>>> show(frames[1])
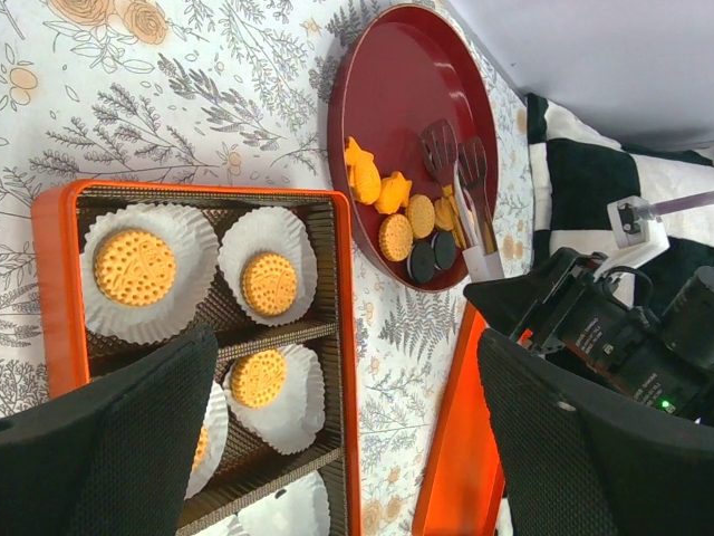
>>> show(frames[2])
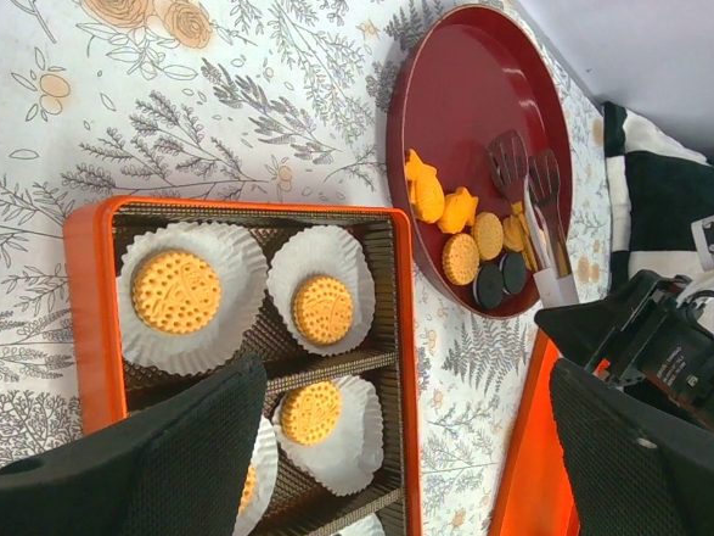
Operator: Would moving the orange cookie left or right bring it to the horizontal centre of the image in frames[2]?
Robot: right
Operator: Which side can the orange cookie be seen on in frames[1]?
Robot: left
